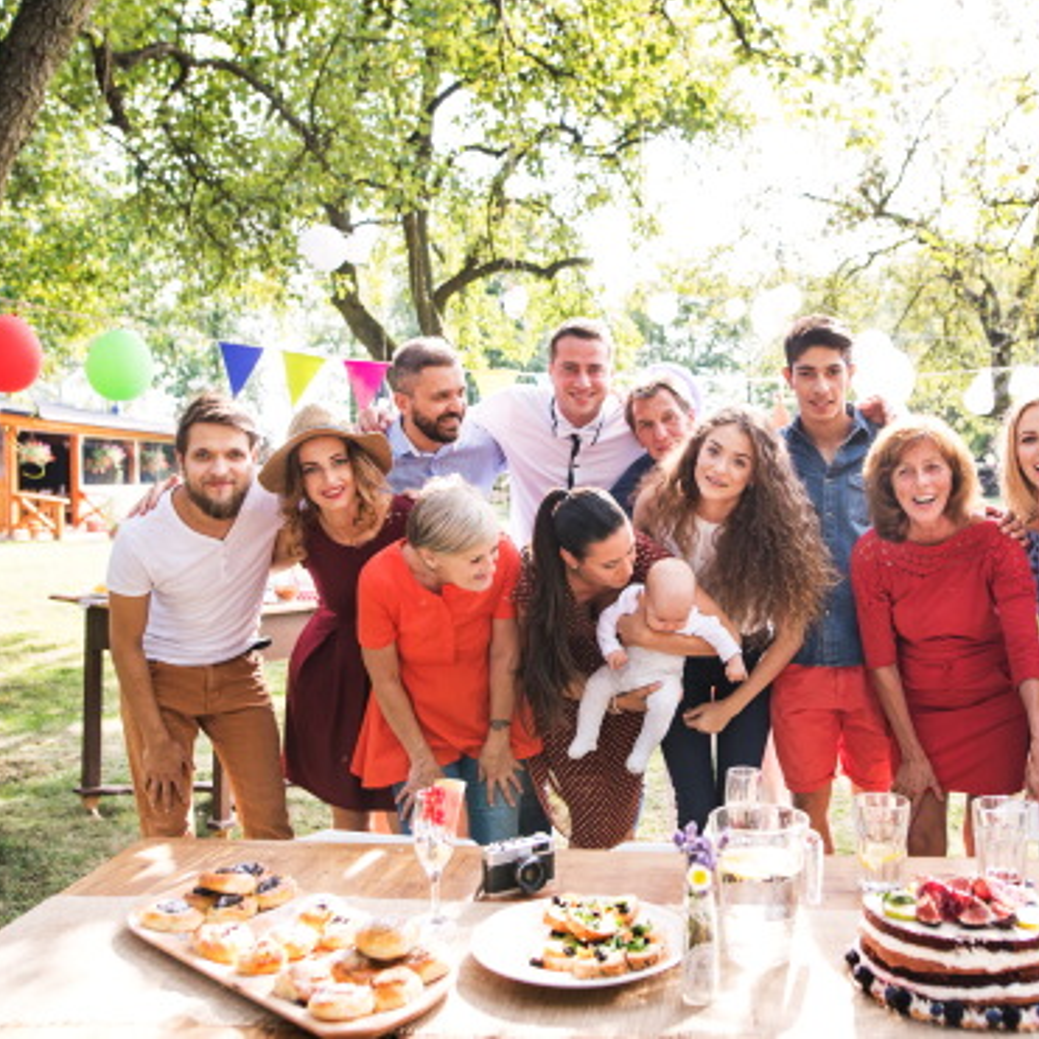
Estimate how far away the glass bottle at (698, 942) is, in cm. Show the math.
Endpoints: (699, 863), (699, 1006)
Real size ~ 22.7 cm
Apparent size = 1006 - 863 = 143 px
Focal length ~ 1000 px
Depth = focal length * real size / apparent size = 1000 * 22.7 / 143 = 158.7 cm
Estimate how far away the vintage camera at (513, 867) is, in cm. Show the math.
Endpoints: (483, 863), (554, 863)
Real size ~ 14.3 cm
Apparent size = 554 - 483 = 71 px
Depth = focal length * real size / apparent size = 1000 * 14.3 / 71 = 201.4 cm
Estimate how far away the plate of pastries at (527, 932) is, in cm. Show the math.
Endpoints: (470, 942), (681, 947)
Real size ~ 36.7 cm
Apparent size = sqrt((681 - 470)**2 + (947 - 942)**2) = 211 px
Depth = focal length * real size / apparent size = 1000 * 36.7 / 211 = 173.9 cm
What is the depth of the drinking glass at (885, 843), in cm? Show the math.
Endpoints: (882, 792), (882, 891)
Real size ~ 18.3 cm
Apparent size = 891 - 792 = 99 px
Depth = focal length * real size / apparent size = 1000 * 18.3 / 99 = 184.8 cm
